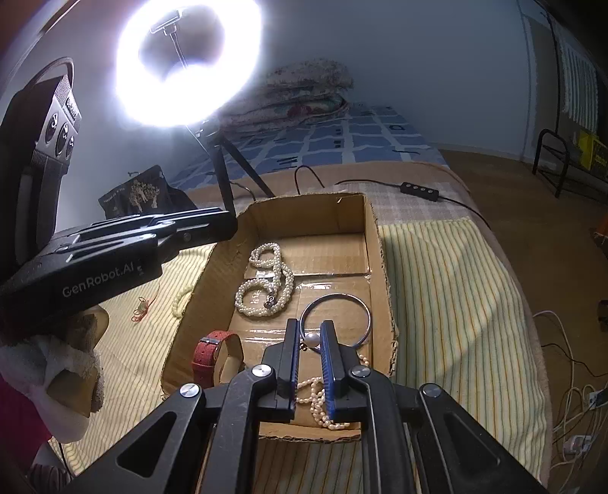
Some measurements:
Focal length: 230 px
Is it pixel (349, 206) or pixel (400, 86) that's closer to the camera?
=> Pixel (349, 206).
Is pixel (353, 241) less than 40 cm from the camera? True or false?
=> True.
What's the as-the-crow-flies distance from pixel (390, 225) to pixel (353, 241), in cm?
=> 6.5 cm.
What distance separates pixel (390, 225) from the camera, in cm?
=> 31.5 cm.
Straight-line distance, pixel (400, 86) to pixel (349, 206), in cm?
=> 143.4 cm.
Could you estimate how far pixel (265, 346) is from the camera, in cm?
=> 22.1 cm.
